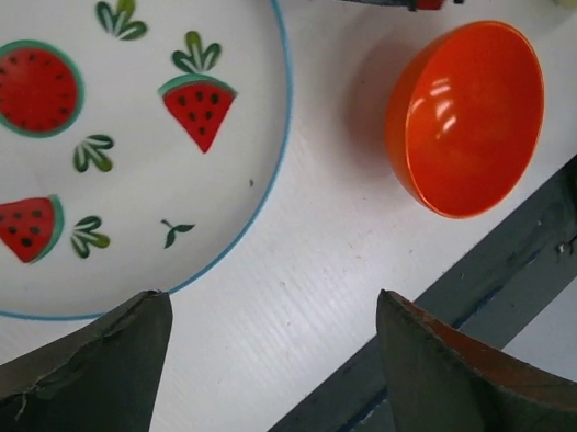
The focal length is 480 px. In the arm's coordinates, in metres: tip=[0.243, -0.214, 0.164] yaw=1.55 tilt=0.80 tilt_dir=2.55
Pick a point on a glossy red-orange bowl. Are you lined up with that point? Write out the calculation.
Glossy red-orange bowl: pixel (464, 118)
Spot straight below the gripper: (156, 229)
Offset right in the image ≈ 0.196 m
Offset up in the image ≈ 0.062 m
Image right, in the arm's axes = (cos(yaw), sin(yaw)) = (cos(1.55), sin(1.55)) = (0.021, 1.000)
Image up, in the arm's axes = (-sin(yaw), cos(yaw)) = (-1.000, 0.021)
Move = offset right * image right + offset up * image up = 0.196 * (0.021, 1.000) + 0.062 * (-1.000, 0.021) = (-0.058, 0.197) m
New position = tip + move = (0.243, -0.214) + (-0.058, 0.197) = (0.185, -0.017) m
Distance to move = sqrt((-0.058)^2 + 0.197^2) = 0.205 m
Lined up (within 0.02 m)? 0.205 >= 0.02, so no
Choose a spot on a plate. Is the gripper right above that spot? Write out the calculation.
Plate: pixel (51, 113)
Spot straight below the gripper: (156, 229)
Offset right in the image ≈ -0.049 m
Offset up in the image ≈ 0.061 m
Image right, in the arm's axes = (cos(yaw), sin(yaw)) = (cos(1.55), sin(1.55)) = (0.021, 1.000)
Image up, in the arm's axes = (-sin(yaw), cos(yaw)) = (-1.000, 0.021)
Move = offset right * image right + offset up * image up = -0.049 * (0.021, 1.000) + 0.061 * (-1.000, 0.021) = (-0.062, -0.048) m
New position = tip + move = (0.243, -0.214) + (-0.062, -0.048) = (0.181, -0.262) m
Distance to move = sqrt((-0.062)^2 + (-0.048)^2) = 0.078 m
Lined up (within 0.02 m)? 0.078 >= 0.02, so no
